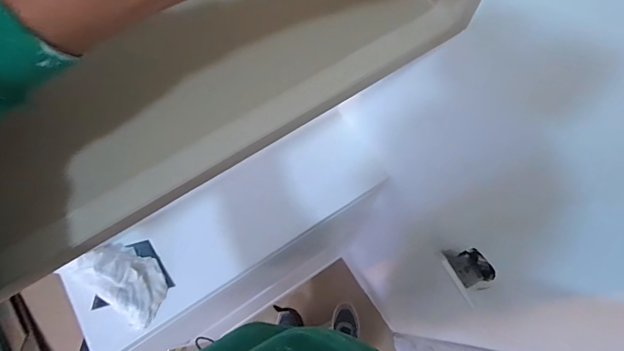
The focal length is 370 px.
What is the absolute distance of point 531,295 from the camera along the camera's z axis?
1.793ft

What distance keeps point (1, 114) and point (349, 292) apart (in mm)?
1733

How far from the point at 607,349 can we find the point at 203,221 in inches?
25.58

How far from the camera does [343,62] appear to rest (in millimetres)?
328

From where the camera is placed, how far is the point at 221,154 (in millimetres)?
297

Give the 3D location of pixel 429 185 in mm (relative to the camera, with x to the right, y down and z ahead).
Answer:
(211, 19, 660)

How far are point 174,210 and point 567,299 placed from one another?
65.8cm

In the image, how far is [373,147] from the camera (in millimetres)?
696

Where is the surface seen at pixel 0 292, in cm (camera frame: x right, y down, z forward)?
(-22.2, 8.3, 26.2)

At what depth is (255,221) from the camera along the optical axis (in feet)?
2.355

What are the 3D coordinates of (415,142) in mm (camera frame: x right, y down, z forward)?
(179, -57, 632)

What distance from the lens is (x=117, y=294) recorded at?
2.016 feet

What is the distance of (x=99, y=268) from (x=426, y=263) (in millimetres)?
649

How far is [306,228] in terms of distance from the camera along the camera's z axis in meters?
0.712

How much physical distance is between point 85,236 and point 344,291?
5.354 ft

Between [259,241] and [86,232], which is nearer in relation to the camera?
[86,232]

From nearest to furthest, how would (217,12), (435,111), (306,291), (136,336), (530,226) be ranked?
(217,12) → (530,226) → (435,111) → (136,336) → (306,291)

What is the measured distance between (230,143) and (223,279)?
45.6 cm

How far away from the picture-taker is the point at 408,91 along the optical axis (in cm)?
55.6

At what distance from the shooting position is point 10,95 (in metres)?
0.192

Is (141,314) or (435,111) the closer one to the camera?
(435,111)

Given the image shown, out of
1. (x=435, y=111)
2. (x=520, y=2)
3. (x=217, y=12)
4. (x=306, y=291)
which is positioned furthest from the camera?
(x=306, y=291)

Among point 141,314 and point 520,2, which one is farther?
point 141,314
